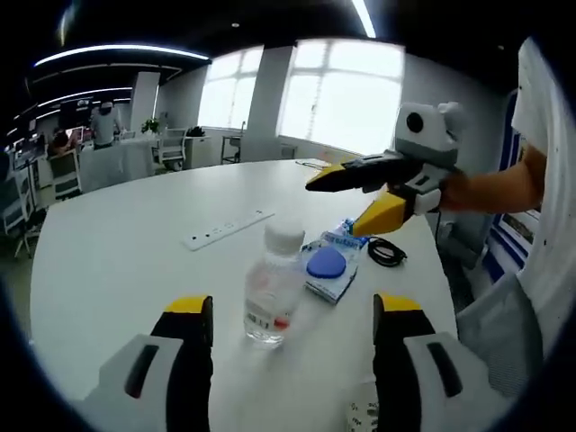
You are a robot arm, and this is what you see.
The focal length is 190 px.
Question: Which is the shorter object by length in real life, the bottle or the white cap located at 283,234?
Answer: The white cap

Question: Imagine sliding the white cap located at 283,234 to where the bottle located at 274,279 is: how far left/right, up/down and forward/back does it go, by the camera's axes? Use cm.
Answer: Left: 0.8 cm, down: 3.9 cm and forward: 0.9 cm

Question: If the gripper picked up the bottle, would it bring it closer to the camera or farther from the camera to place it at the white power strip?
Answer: Farther

